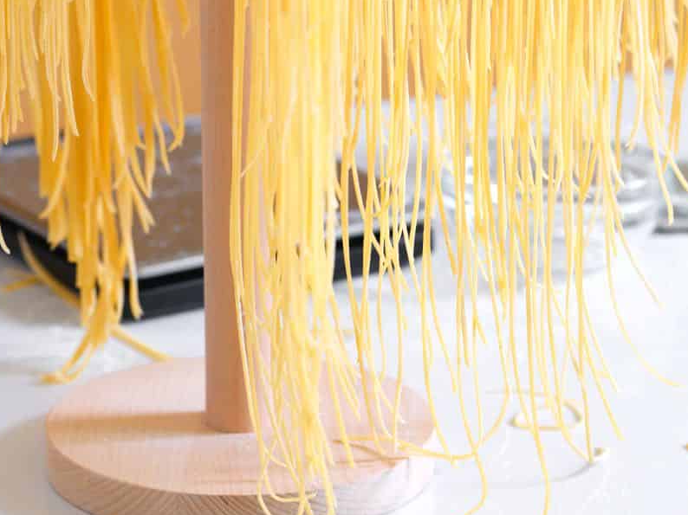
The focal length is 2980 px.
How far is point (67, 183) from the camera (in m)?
1.379
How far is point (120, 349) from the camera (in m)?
1.408
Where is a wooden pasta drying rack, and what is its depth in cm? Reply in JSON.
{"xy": [203, 406], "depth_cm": 129.1}
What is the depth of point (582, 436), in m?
1.320
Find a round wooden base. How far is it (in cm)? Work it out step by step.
Location: (197, 463)
Edge pixels: (47, 441), (428, 482)
Apparent span = sqrt((428 - 47)^2 + (482 - 441)^2) = 383 px
Actual span: about 16.1 cm
Depth = focal length * actual span / apparent span = 2980 * 16.1 / 383 = 125.3 cm
